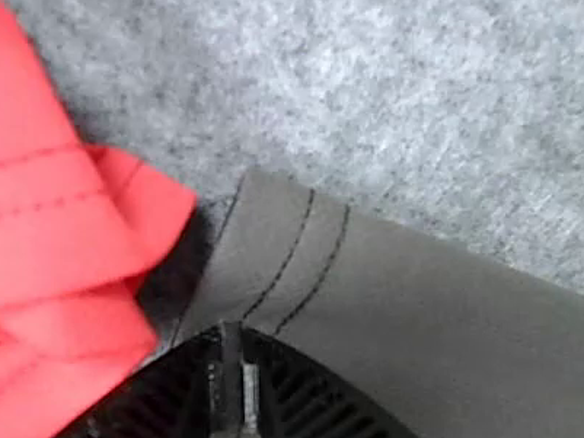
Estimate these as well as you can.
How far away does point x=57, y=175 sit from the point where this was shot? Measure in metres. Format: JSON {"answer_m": 0.082}
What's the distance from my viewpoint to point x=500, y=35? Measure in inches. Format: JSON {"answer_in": 4.5}
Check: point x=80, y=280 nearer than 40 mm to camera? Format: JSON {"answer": false}
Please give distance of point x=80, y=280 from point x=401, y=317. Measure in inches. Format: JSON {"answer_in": 2.4}
